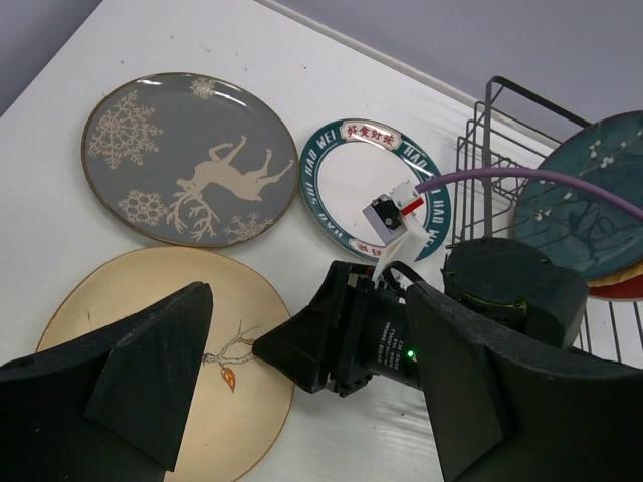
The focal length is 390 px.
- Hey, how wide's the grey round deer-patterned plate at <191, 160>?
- 21.1 centimeters.
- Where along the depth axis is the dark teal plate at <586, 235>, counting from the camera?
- 46.6 centimeters.
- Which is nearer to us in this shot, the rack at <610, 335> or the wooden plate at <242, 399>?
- The wooden plate.
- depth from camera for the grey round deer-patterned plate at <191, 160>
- 41.2 centimeters.
